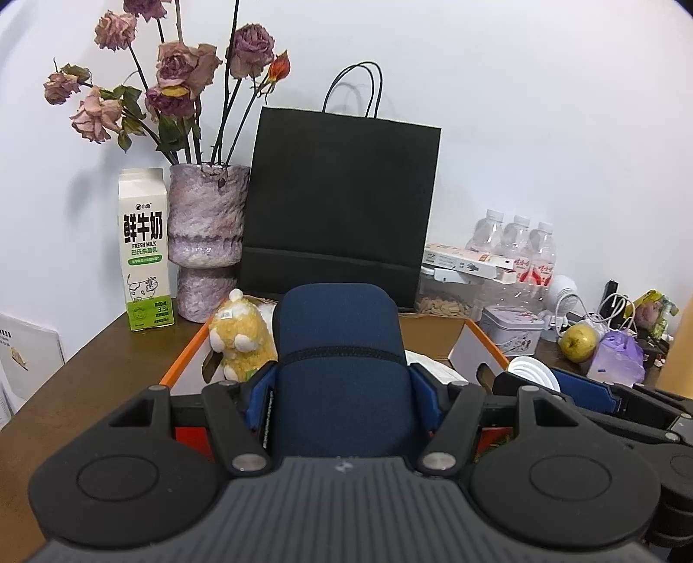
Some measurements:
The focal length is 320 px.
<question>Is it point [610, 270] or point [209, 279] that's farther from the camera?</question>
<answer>point [610, 270]</answer>
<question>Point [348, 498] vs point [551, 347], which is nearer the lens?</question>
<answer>point [348, 498]</answer>
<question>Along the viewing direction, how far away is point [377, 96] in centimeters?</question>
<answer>about 47.1 centimetres</answer>
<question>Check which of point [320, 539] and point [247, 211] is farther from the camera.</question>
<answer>point [247, 211]</answer>
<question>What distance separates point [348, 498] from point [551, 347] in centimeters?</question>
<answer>about 61.6 centimetres</answer>
